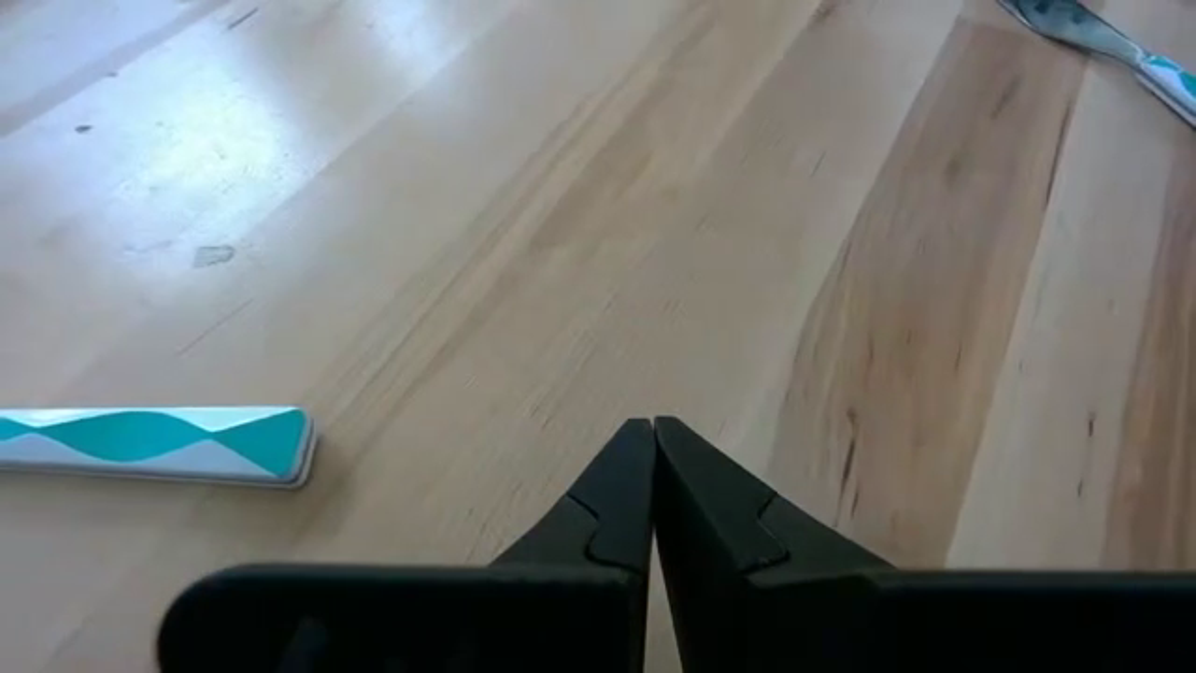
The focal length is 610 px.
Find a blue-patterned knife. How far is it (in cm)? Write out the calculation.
Pixel: (243, 445)
Endpoints: (157, 408), (157, 477)
Apparent size = 477 − 408 = 69 px
True size ≈ 1.3 cm
Depth = focal length × true size / apparent size = 610 × 1.3 / 69 = 11.5 cm
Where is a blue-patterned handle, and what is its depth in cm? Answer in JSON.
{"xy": [1165, 81], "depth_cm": 18.8}
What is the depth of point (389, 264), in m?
0.15
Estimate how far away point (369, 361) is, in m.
0.14
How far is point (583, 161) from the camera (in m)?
0.17
